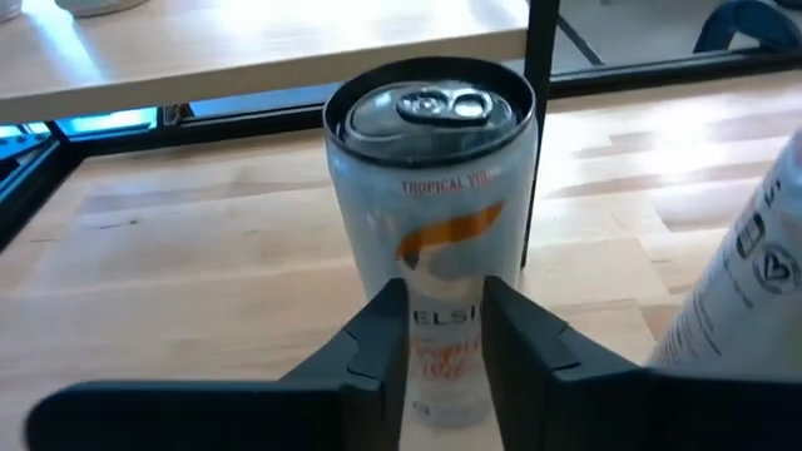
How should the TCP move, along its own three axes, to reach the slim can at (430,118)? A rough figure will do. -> 0 cm left, then 5 cm up, then 0 cm forward
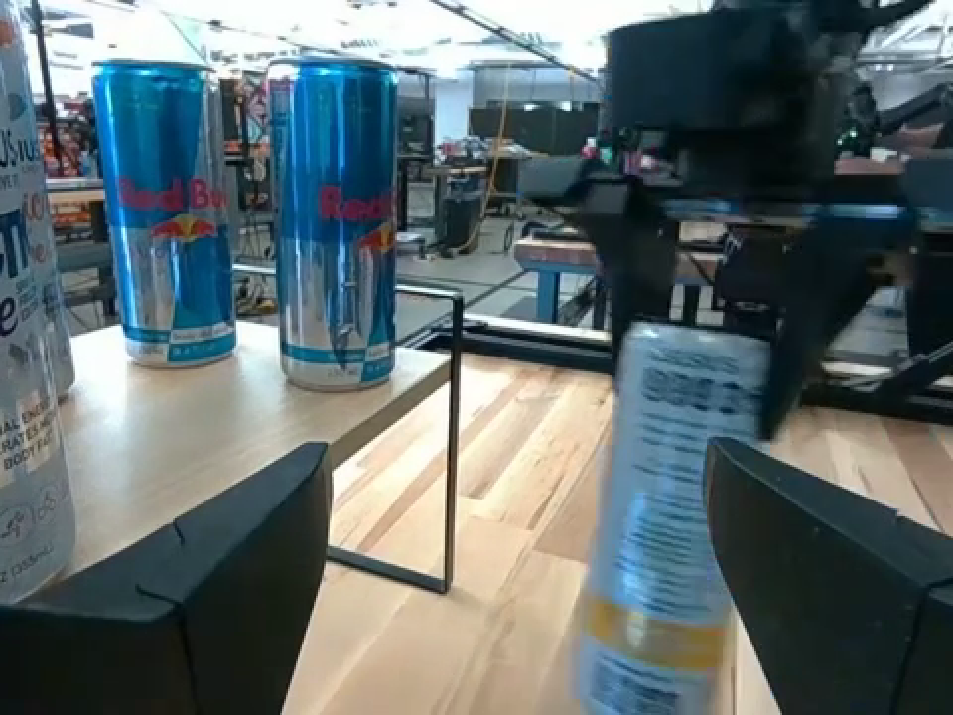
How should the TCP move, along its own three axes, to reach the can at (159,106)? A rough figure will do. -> 14 cm left, then 7 cm up, then 20 cm forward
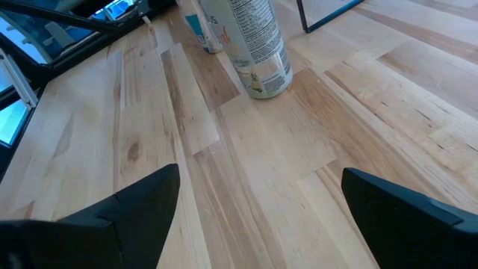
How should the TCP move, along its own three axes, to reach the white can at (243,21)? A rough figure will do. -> 1 cm left, then 7 cm up, then 13 cm forward
